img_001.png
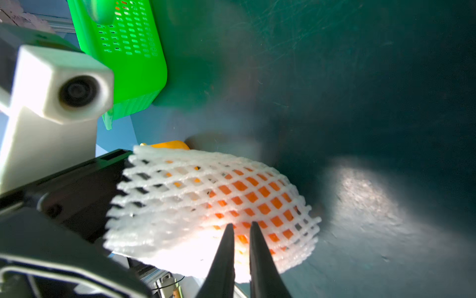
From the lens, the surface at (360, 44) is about 3 inches away.
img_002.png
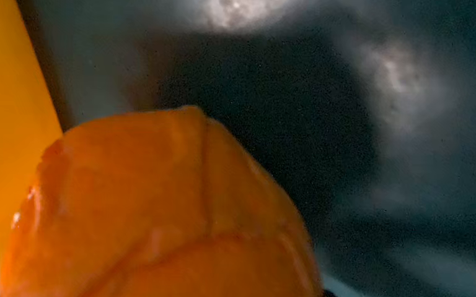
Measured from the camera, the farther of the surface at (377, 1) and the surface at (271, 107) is the surface at (271, 107).
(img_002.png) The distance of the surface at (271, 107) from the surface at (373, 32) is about 1 inch.
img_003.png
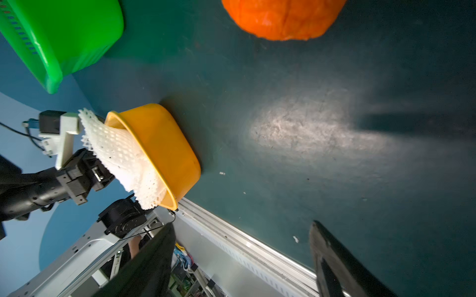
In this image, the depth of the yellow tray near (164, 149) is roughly 9 inches.
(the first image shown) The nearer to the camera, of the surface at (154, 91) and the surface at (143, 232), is the surface at (143, 232).
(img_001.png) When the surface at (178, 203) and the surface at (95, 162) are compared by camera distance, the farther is the surface at (95, 162).
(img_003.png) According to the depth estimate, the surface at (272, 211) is 9 inches from the camera.
